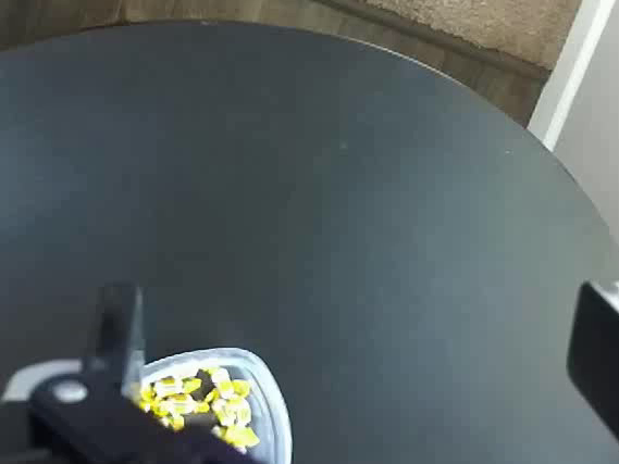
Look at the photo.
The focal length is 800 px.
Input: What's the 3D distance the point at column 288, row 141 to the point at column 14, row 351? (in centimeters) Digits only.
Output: 30.2
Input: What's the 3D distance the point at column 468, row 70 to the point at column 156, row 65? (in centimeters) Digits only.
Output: 120.3
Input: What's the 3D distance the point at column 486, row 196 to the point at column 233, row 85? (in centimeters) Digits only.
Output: 27.1
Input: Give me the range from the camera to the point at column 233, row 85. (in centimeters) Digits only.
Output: 68.4
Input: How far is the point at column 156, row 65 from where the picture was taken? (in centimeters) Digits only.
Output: 65.9
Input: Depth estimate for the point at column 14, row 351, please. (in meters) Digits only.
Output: 0.665
